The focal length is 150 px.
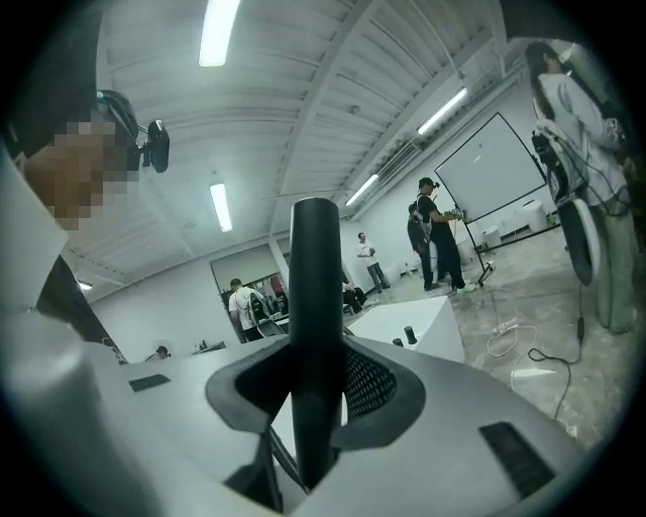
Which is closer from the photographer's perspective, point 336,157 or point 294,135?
point 294,135

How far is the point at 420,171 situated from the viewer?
300.7 cm

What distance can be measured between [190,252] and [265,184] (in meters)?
1.995

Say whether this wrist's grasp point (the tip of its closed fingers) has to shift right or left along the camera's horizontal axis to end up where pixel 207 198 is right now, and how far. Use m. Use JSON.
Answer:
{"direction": "left", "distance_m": 1.661}

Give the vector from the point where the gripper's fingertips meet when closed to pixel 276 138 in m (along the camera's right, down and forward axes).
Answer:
(-0.554, -1.560, 1.451)

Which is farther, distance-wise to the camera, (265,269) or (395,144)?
(265,269)

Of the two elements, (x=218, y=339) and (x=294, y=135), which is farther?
(x=218, y=339)

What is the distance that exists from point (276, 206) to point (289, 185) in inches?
18.42

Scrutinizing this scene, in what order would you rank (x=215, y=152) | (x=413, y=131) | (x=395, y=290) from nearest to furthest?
(x=215, y=152) → (x=413, y=131) → (x=395, y=290)

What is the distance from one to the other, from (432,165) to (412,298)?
10.002 feet

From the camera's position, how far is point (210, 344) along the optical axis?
8.169 feet

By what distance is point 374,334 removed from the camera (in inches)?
48.40

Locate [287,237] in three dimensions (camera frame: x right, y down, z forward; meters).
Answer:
(-0.935, -0.607, 4.089)

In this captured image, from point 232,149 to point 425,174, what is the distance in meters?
3.921

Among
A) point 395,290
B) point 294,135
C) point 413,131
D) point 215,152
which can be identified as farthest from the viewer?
point 395,290

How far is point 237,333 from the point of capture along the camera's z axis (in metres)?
2.838

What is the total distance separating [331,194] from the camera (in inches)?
140.64

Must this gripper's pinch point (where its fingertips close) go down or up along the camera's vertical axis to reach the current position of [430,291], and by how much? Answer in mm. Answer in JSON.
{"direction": "down", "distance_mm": 494}

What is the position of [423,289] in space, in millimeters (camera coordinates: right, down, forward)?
(1948, 560, 2560)

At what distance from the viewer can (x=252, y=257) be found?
11.688ft

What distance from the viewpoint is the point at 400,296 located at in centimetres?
289.0

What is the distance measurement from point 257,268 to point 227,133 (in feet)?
9.454

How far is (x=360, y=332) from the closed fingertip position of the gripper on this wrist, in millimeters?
1290

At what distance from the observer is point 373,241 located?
494.4 cm

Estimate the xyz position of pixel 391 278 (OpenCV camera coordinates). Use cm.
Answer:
(198.0, 51.8, 407.6)

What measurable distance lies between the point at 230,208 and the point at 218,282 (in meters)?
1.717

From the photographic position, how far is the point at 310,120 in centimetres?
133.9
